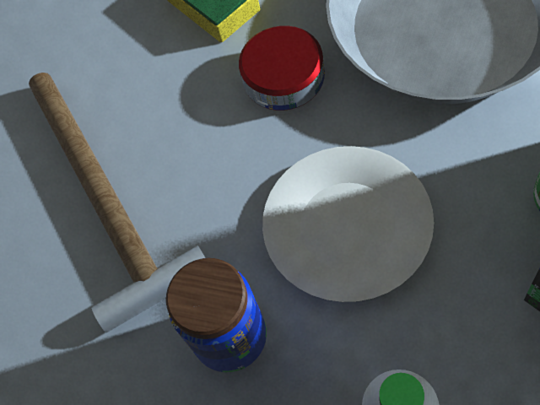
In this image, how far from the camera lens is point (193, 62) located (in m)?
0.844

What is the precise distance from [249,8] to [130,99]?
0.523ft

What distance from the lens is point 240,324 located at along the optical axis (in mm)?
611

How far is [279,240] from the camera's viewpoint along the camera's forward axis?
728 millimetres

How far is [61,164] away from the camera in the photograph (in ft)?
2.652

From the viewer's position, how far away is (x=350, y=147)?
759mm

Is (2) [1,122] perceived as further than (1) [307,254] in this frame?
Yes

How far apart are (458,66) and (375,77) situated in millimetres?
98

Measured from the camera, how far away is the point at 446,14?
0.824m

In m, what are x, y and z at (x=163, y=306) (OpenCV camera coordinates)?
(-0.098, 0.095, 0.727)

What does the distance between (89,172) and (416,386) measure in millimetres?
393

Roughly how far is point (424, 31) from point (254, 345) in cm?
37.6

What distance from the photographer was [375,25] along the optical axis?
830mm

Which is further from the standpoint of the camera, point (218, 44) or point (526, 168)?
point (218, 44)

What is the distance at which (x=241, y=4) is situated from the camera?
0.830 metres

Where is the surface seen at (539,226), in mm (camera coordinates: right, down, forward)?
(243, 22, 715)

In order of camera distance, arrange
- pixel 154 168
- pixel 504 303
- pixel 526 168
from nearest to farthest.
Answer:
pixel 504 303
pixel 526 168
pixel 154 168
